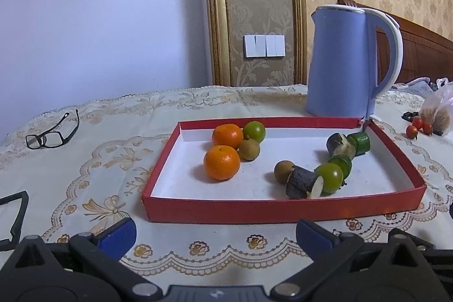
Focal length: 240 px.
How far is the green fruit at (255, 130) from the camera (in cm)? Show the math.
Real size: about 3.4 cm
Edge pixels: (243, 127), (265, 134)
Apparent size = sqrt((265 - 243)^2 + (134 - 127)^2) = 23 px
Depth = focal length * real size / apparent size = 240 * 3.4 / 23 = 35.5 cm
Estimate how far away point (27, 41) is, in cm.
70.6
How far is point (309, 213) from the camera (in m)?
0.216
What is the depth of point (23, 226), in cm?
23.0
